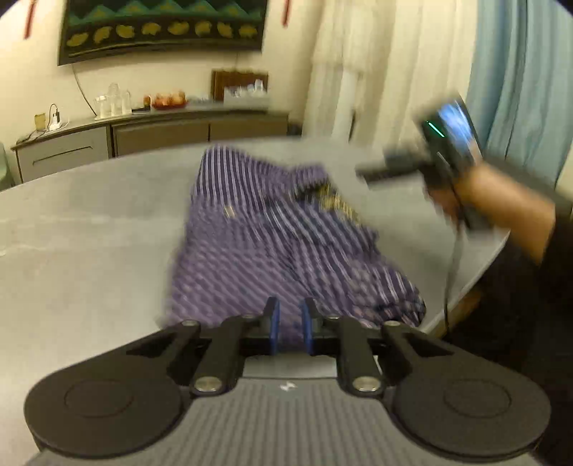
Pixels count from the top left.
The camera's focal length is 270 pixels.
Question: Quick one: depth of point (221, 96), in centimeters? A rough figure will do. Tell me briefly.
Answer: Point (221, 96) sits 157 centimeters from the camera.

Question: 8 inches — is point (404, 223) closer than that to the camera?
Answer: no

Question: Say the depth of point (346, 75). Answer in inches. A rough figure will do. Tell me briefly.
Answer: The depth of point (346, 75) is 60 inches.

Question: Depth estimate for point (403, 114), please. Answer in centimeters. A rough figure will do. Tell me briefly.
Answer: Point (403, 114) is at a depth of 151 centimeters.

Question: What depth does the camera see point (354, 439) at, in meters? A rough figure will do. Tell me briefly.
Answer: From the viewpoint of this photo, point (354, 439) is 0.04 meters away.

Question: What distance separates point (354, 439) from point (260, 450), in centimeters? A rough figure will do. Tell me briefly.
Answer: Measured in 3D, the distance from point (354, 439) to point (260, 450) is 2 centimeters.

